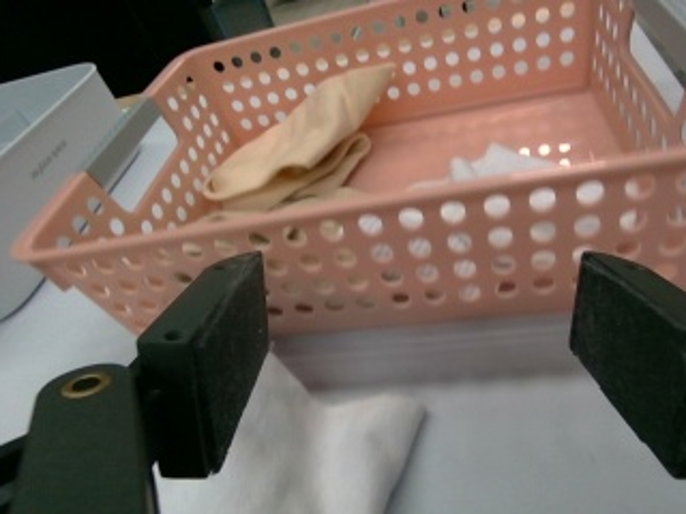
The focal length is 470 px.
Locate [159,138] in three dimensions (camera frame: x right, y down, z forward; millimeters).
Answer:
(-177, -116, 467)

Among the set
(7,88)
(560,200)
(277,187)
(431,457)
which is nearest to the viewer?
(560,200)

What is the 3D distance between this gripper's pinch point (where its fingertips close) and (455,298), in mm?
92

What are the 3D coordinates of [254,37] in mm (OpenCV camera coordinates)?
(-61, -152, 328)

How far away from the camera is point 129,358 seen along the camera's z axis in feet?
0.872

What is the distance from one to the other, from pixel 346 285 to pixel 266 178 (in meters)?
0.121

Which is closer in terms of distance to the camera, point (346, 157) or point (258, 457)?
point (258, 457)

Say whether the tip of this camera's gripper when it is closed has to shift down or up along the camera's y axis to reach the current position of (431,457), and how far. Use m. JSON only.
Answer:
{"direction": "down", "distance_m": 0.068}

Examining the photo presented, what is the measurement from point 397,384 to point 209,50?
273 mm

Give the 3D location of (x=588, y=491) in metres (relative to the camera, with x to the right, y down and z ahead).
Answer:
(0.082, 0.079, 0.149)

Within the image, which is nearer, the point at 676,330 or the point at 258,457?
the point at 676,330

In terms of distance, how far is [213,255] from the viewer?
193 mm

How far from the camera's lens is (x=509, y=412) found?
17.6cm

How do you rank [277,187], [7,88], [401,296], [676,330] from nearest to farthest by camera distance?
[676,330] < [401,296] < [277,187] < [7,88]

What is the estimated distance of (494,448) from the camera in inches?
6.64

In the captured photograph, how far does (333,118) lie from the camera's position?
0.293 meters

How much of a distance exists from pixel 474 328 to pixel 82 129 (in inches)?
13.67

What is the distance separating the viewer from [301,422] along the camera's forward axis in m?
0.202

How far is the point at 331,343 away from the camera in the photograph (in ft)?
0.748

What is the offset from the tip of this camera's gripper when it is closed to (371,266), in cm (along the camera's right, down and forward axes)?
(-0.6, -0.5, 7.7)

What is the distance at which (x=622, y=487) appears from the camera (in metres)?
0.146

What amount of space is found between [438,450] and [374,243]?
0.084 meters

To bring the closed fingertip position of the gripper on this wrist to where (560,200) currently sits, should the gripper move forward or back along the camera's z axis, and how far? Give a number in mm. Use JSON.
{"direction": "forward", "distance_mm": 38}

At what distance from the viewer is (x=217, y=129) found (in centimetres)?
36.1

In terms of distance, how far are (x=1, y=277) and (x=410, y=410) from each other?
281mm

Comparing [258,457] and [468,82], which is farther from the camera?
[468,82]

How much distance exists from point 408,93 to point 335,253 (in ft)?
0.644
